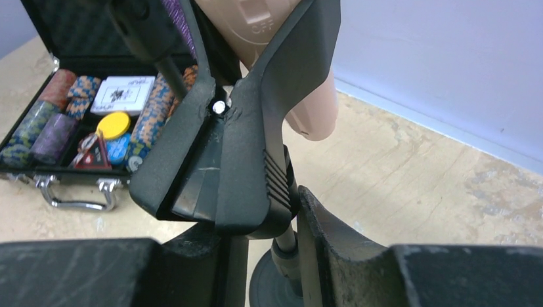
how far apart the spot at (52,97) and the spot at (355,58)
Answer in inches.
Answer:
18.8
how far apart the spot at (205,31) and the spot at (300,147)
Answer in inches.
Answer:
11.9
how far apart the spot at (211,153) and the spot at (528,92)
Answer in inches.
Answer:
15.6
